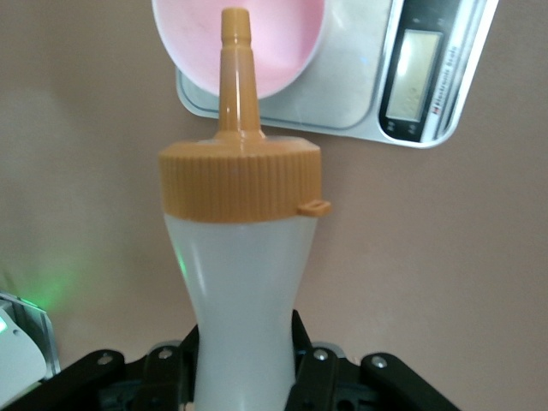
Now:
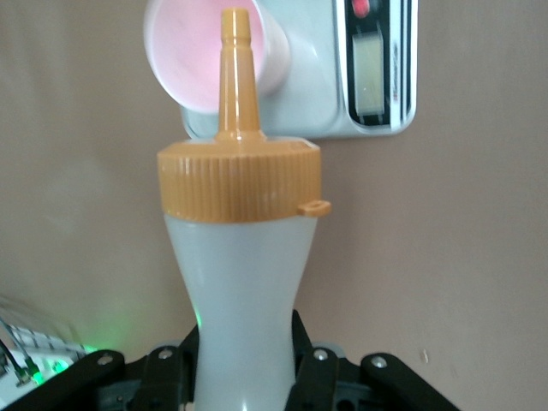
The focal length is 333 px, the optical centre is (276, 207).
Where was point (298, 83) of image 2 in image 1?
[329, 68]
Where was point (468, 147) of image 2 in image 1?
[494, 179]
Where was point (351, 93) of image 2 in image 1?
[387, 93]
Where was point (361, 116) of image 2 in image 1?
[391, 120]
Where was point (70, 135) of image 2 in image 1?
[23, 60]
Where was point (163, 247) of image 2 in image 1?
[127, 214]
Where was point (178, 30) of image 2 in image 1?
out of view
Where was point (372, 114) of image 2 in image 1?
[405, 121]
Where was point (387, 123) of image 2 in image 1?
[418, 136]
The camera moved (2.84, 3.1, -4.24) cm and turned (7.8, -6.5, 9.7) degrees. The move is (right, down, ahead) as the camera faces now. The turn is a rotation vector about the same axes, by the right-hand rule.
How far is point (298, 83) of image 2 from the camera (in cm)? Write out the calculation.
Match in image 1: (329, 68)
Lens distortion: small
With the camera's turn undone = (329, 68) rotated by (-7.8, 6.5, -9.7) degrees = (345, 107)
Shift in x = 345 − 298 = 47 px
Pixels from centre = 345 − 276 = 69 px
Depth = (focal length × move right − pixels from centre × move ahead) / shift = (333 × 2.84 − 69 × (-4.24)) / 47 = (945.72 − (-292.56)) / 47 = 1238.28 / 47 = 26.3 cm
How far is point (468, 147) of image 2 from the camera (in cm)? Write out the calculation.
Match in image 1: (494, 179)
Lens distortion: small
With the camera's turn undone = (494, 179) rotated by (-7.8, 6.5, -9.7) degrees = (545, 181)
Shift in x = 545 − 468 = 77 px
Pixels from centre = 545 − 276 = 269 px
Depth = (focal length × move right − pixels from centre × move ahead) / shift = (333 × 2.84 − 269 × (-4.24)) / 77 = (945.72 − (-1140.56)) / 77 = 2086.28 / 77 = 27.1 cm
